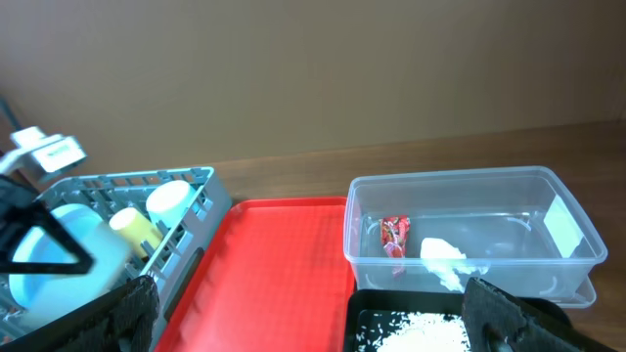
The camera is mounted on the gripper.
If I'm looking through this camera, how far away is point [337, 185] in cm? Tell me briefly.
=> About 72.6 centimeters from the camera.
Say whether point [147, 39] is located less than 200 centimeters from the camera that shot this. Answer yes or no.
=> Yes
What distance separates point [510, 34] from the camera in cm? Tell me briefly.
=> About 62.2 centimeters from the camera.
